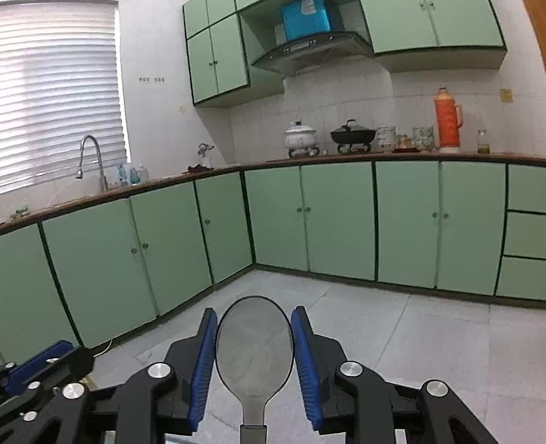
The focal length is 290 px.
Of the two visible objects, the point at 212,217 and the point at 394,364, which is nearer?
the point at 394,364

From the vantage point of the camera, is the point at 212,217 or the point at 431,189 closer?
the point at 431,189

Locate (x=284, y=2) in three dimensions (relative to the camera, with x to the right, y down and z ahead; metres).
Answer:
(0.113, -1.613, 1.683)

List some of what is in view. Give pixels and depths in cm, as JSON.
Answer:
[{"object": "smoky translucent rice paddle", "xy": [254, 356], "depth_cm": 10.6}]

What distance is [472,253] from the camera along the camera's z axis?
48.96 inches

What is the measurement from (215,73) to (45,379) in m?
2.356

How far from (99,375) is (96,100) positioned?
172.1 centimetres

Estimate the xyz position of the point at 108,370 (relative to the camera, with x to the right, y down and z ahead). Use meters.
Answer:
(-0.775, 0.694, 1.081)

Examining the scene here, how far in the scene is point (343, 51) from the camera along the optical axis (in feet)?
5.452

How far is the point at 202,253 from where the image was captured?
1.762 m

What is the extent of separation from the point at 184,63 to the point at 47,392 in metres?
2.637

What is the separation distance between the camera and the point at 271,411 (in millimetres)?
859

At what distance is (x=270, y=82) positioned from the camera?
2.100 metres

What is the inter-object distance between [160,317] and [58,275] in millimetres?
693

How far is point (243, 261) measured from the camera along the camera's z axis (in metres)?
2.094

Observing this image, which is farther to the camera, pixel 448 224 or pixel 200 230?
pixel 200 230

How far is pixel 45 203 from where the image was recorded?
137.9cm

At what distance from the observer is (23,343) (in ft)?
2.849
